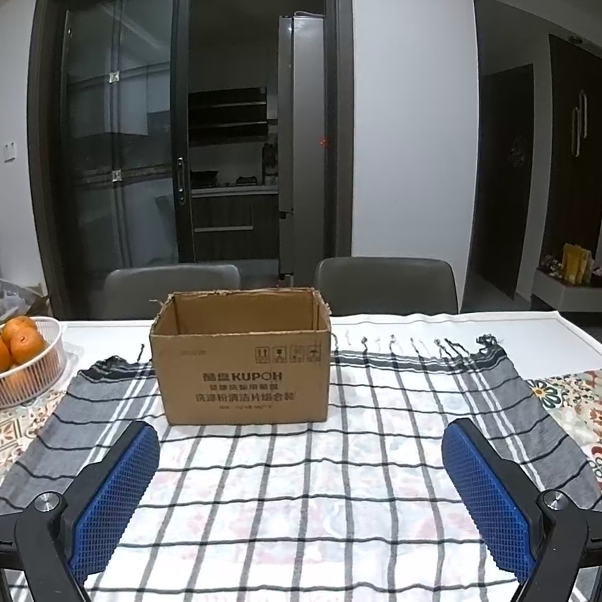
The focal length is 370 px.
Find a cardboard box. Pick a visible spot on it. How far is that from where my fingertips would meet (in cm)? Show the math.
Where the fingertips would meet: at (302, 421), depth ≈ 12.9 cm
Cardboard box: at (235, 357), depth ≈ 45.7 cm
Forward = object depth − fingertip depth = 45.7 − 12.9 = 32.8 cm
Right of the fingertips ≈ -8.1 cm
Down from the fingertips ≈ 1.1 cm
Straight-line distance = √(forward² + right² + down²) = √(32.8² + (-8.1)² + 1.1²) = 33.8 cm
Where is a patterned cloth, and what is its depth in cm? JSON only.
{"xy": [325, 552], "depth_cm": 32.5}
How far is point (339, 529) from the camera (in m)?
0.352
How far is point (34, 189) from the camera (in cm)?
140.6
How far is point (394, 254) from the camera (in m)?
1.639
